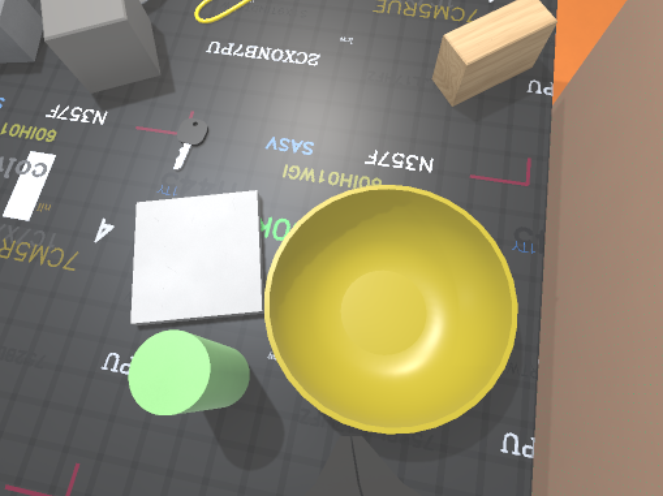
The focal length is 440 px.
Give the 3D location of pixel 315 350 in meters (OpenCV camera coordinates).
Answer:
(-0.010, 0.064, 0.269)

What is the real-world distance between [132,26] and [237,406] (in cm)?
27.2

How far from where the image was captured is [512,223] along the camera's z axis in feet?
1.00

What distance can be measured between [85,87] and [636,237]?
559 millimetres

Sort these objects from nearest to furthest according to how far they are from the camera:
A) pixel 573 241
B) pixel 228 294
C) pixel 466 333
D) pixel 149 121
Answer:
pixel 466 333 → pixel 228 294 → pixel 149 121 → pixel 573 241

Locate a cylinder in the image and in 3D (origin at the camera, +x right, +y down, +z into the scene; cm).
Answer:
(186, 374), at (-6.8, 5.9, 20.2)

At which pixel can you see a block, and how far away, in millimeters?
(493, 48), 294 millimeters

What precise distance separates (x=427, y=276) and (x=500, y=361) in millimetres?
76

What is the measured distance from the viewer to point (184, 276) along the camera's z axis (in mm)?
293

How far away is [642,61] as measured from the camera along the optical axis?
0.53m

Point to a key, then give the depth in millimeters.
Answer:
(190,138), 333 millimeters

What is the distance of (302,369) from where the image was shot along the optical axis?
0.824ft

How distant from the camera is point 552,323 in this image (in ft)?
2.12

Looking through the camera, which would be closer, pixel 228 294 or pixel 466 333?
pixel 466 333

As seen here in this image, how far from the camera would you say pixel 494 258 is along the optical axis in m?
0.25

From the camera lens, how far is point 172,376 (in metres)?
0.20

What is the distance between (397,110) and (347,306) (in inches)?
6.24

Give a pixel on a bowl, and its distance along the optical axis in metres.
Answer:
(391,309), 0.285 metres

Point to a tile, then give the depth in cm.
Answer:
[197,258], 29.7 cm

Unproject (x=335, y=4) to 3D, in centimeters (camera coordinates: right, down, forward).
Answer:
(0.3, -20.6, 37.1)

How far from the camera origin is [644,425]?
41.0 centimetres
